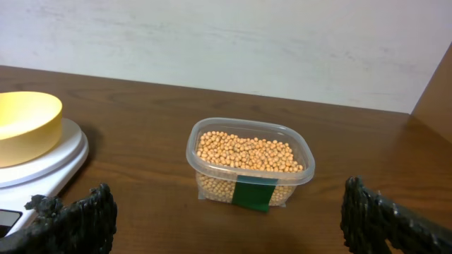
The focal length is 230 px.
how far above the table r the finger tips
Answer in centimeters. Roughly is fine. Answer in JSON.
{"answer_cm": 16}

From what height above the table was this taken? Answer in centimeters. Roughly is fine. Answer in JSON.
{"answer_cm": 24}

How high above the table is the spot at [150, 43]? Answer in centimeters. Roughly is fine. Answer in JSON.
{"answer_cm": 10}

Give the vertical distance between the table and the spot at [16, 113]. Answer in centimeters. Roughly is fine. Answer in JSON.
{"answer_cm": 6}

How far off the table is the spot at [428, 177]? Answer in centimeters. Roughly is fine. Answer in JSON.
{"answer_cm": 0}

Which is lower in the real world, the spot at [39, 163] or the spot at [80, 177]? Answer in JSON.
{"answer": "spot at [80, 177]"}

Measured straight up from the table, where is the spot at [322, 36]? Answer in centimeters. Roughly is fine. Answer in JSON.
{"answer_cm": 17}

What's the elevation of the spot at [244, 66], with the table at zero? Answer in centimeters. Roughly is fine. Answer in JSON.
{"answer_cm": 7}

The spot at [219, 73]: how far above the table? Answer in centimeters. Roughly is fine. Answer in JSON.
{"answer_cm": 5}

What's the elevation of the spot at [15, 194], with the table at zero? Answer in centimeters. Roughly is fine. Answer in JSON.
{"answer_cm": 2}

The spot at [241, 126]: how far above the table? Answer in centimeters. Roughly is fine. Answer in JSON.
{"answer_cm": 6}

